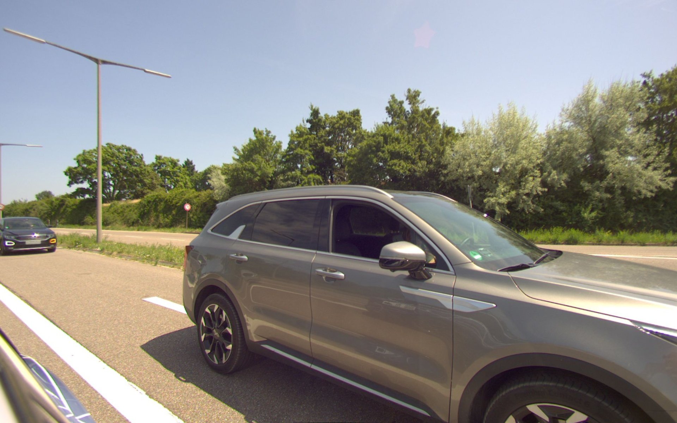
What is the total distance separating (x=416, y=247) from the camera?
10.4ft

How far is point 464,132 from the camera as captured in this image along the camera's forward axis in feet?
76.9

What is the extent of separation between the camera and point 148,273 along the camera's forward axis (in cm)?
940

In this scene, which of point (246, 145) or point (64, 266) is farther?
point (246, 145)

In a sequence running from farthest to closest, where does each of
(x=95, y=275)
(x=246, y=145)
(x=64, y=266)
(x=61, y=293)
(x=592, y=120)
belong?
(x=246, y=145), (x=592, y=120), (x=64, y=266), (x=95, y=275), (x=61, y=293)

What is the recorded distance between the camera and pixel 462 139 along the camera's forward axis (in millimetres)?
23001

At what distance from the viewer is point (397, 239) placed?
3363mm

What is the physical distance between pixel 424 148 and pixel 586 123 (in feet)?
31.6

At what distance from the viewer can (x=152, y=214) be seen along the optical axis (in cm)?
4305

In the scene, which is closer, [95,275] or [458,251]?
[458,251]

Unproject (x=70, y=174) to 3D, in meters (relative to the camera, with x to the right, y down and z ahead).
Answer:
(-40.20, -5.33, 53.77)

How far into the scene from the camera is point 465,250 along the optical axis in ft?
11.3

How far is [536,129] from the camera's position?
21.9 meters

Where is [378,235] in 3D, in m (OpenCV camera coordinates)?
(0.53, 0.29, 4.08)

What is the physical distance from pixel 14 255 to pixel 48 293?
1103 centimetres

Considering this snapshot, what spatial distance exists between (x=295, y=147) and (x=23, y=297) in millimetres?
23551

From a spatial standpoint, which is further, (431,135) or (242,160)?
(242,160)

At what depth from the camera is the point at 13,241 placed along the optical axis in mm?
14457

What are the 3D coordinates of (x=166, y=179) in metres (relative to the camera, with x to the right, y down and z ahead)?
(-37.39, -6.79, 78.88)

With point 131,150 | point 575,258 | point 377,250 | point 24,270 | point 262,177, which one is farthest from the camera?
point 131,150

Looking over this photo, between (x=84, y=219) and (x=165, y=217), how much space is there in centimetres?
2791

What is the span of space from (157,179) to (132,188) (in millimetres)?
10446

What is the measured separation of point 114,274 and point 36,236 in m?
8.78
